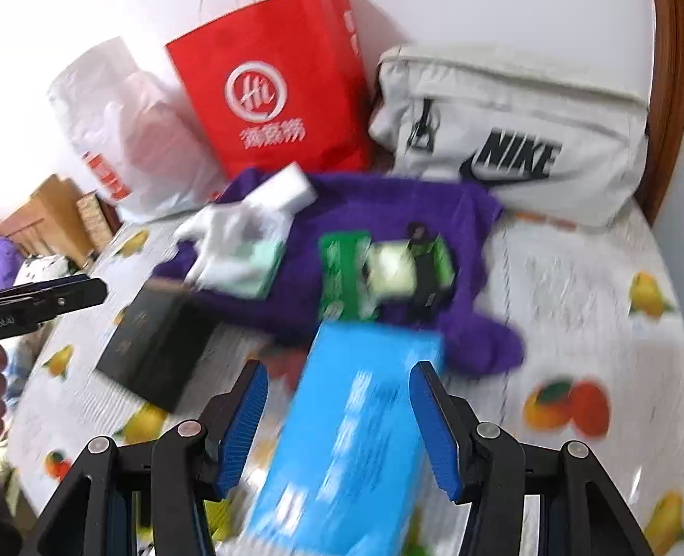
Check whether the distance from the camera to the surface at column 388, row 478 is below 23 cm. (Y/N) Y
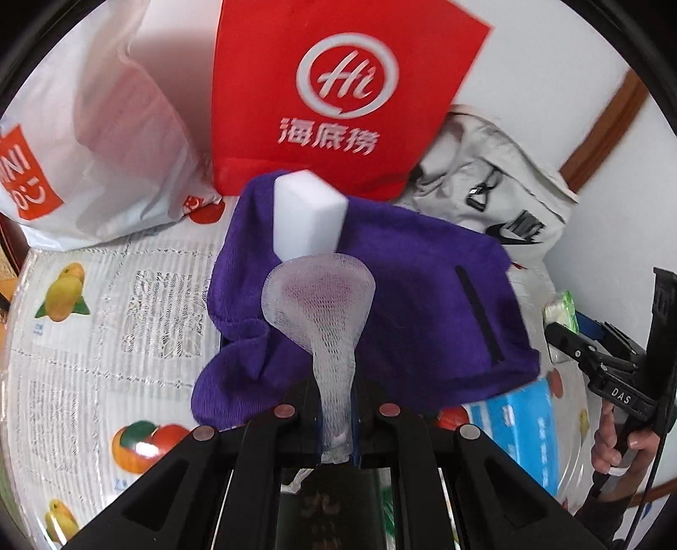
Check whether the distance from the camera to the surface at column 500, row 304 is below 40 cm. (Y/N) Y
